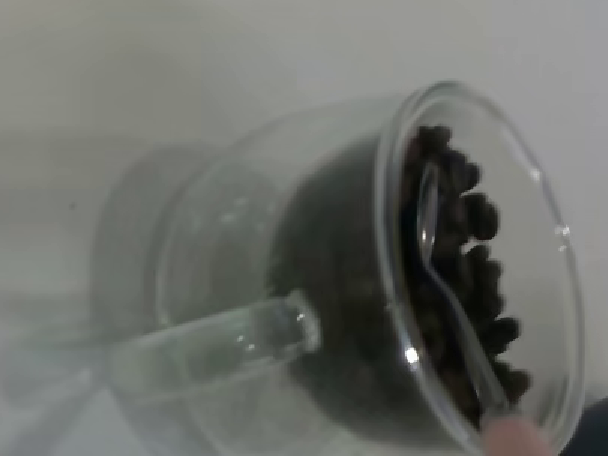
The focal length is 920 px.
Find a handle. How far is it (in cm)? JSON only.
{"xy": [222, 348], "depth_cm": 17.5}
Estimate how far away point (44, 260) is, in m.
0.221
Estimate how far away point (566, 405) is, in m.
0.228
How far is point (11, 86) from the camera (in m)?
0.223
